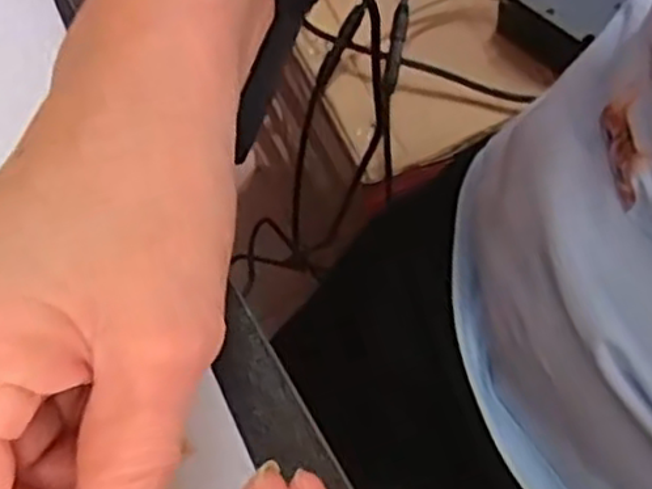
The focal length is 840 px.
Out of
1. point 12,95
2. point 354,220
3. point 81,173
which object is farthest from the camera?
point 354,220

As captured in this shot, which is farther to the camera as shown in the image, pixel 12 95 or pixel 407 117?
pixel 407 117

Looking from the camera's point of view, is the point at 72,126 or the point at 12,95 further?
the point at 12,95

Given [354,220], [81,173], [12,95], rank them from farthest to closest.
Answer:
[354,220], [12,95], [81,173]

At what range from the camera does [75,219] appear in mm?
172

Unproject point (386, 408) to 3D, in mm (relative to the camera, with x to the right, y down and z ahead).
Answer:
(30, 81, 406)

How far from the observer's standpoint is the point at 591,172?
0.350m

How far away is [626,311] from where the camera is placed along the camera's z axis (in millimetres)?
324

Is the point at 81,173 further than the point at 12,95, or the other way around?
the point at 12,95

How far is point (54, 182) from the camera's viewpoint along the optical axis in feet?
0.575

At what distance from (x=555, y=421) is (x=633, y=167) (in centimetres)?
11.8

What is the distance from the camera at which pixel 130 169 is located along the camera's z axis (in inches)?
7.08

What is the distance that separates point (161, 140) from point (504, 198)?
226 millimetres

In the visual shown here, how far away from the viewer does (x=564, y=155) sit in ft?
1.180

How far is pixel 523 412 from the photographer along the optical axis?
1.255 ft

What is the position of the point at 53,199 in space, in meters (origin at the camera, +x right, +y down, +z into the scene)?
(-0.056, -0.009, 0.173)

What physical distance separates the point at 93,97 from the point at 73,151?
0.016 m

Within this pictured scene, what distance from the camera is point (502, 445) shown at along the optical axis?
405 mm

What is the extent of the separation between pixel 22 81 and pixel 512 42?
1.319ft

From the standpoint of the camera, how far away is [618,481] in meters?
0.343

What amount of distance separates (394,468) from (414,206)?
163 millimetres

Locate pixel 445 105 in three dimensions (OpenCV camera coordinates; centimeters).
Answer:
(8.6, -9.9, 60.7)
